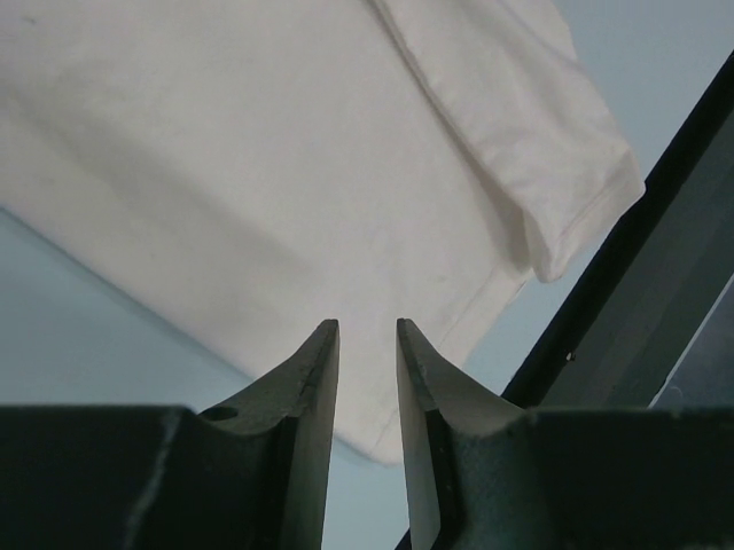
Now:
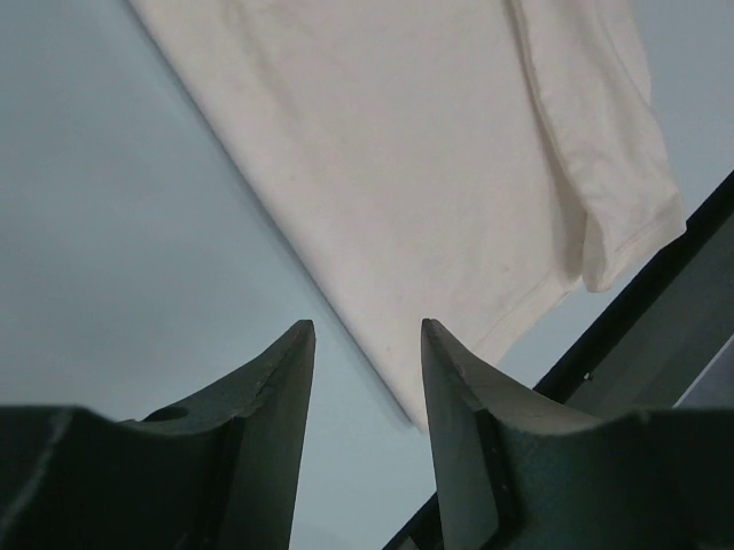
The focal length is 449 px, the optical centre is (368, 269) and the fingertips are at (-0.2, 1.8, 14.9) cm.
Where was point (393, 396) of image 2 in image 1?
[342, 441]
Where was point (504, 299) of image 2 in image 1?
[447, 311]
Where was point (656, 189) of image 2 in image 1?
[602, 152]
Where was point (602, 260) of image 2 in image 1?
[545, 250]
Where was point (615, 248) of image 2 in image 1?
[559, 231]
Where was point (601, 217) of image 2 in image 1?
[533, 204]
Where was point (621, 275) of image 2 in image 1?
[574, 258]
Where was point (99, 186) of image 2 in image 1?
out of view
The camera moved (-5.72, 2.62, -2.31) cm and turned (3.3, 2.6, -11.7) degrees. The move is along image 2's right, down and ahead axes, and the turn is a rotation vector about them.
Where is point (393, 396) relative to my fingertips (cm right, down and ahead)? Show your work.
Match in image 1: (342, 441)
Lens distortion: small
With the camera's turn undone = (342, 441) rotated by (-3.3, -2.6, 11.7) degrees = (283, 461)
Parallax in x = 283 − 393 = -110 px
Pixels from centre = 283 − 368 = -85 px
Depth = (focal length × move right − pixels from centre × move ahead) / parallax = (449 × (-5.72) − (-85) × (-2.31)) / (-110) = (-2568.28 − 196.35) / (-110) = -2764.63 / (-110) = 25.1 cm
Right of the camera = (x − centre x) × depth / focal length = (393 − 368) × 25.1 / 449 = 1.4 cm
Down from the camera = (y − centre y) × depth / focal length = (396 − 269) × 25.1 / 449 = 7.1 cm
Offset = (right, down, depth) − fingertips = (1.4, 7.1, 25.1) − (-0.2, 1.8, 14.9) = (1.6, 5.3, 10.2) cm
If I closed now, would that point be between the fingertips? no
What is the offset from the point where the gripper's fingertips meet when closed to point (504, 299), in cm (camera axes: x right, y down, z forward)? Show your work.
Match in image 1: (447, 311)
Lens distortion: small
With the camera's turn undone = (447, 311) rotated by (-3.3, -2.6, 11.7) degrees = (414, 350)
Parallax in x = 414 − 504 = -90 px
Pixels from centre = 414 − 368 = 46 px
Depth = (focal length × move right − pixels from centre × move ahead) / parallax = (449 × (-5.72) − 46 × (-2.31)) / (-90) = (-2568.28 − (-106.26)) / (-90) = -2462.02 / (-90) = 27.4 cm
Right of the camera = (x − centre x) × depth / focal length = (504 − 368) × 27.4 / 449 = 8.3 cm
Down from the camera = (y − centre y) × depth / focal length = (299 − 269) × 27.4 / 449 = 1.8 cm
Offset = (right, down, depth) − fingertips = (8.3, 1.8, 27.4) − (-0.2, 1.8, 14.9) = (8.5, 0.0, 12.5) cm
If I closed now, would that point be between the fingertips? no
